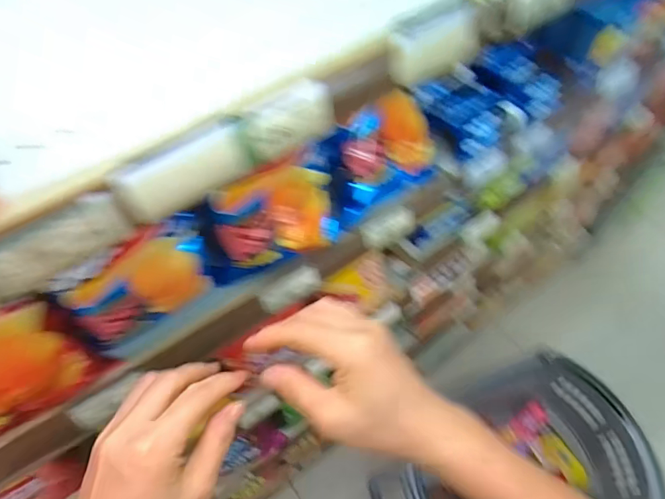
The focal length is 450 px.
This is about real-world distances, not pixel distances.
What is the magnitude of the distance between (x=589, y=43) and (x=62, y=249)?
24.73 inches

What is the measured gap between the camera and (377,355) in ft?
0.90

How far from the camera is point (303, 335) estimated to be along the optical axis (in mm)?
283

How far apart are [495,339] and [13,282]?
4.345 ft

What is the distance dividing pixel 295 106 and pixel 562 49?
0.46 metres

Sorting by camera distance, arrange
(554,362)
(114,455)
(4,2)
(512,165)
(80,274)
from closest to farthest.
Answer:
(114,455) < (80,274) < (4,2) < (512,165) < (554,362)

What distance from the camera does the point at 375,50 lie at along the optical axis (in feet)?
1.07

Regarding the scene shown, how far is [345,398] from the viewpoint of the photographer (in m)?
0.27

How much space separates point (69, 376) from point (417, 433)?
283 millimetres

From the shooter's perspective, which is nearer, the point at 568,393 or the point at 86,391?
the point at 86,391

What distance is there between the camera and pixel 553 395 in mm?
1116

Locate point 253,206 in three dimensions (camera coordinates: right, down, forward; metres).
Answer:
(-0.067, -0.036, 0.385)

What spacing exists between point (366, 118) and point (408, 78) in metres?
0.10

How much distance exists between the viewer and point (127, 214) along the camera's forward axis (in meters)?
0.27

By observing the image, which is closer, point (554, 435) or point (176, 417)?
point (176, 417)

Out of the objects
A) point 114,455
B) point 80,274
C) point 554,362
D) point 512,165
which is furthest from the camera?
point 554,362

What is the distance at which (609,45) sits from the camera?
575mm

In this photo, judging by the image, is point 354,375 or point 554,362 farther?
point 554,362

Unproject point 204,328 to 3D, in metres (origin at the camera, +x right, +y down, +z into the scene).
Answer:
(-0.124, 0.076, 0.437)

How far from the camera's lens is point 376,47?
32.6 centimetres

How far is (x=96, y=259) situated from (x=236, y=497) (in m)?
0.87

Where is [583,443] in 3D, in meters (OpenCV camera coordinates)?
(0.600, 0.462, 1.085)

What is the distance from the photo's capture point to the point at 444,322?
1.09 metres
